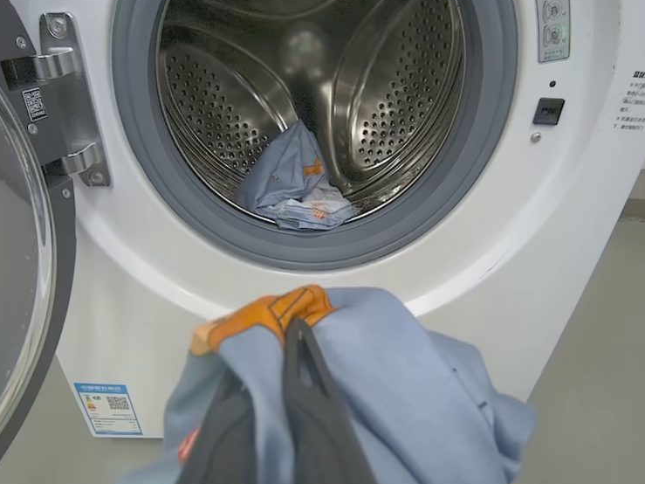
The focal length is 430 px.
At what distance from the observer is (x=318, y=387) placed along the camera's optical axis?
80 mm

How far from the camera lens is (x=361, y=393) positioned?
0.09 m

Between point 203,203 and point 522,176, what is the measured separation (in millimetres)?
296

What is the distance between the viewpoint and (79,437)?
0.56m

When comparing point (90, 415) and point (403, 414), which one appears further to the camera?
point (90, 415)

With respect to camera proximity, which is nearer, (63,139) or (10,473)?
(63,139)

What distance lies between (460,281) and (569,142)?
0.16 m

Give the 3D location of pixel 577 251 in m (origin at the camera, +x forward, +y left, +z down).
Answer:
(0.426, -0.245, 0.009)

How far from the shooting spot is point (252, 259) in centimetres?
43.2

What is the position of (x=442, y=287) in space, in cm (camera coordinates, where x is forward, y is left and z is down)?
(45.0, -12.3, 4.8)

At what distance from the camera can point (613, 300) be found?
907mm

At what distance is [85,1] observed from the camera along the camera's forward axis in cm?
30.0

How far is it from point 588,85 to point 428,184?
149mm

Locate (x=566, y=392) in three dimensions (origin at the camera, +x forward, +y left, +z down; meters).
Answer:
(0.688, -0.384, 0.239)

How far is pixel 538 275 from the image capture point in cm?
43.7

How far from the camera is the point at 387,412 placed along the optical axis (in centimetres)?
9.1

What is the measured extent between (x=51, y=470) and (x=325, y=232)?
1.568ft

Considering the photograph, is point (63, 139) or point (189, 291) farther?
point (189, 291)

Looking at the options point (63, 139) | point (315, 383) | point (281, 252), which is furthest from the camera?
point (281, 252)

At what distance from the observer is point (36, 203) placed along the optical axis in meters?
0.22

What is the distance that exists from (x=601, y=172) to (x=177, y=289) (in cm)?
40.9

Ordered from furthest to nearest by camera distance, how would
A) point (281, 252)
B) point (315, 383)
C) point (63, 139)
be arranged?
1. point (281, 252)
2. point (63, 139)
3. point (315, 383)

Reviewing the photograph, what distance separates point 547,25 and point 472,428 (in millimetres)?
346
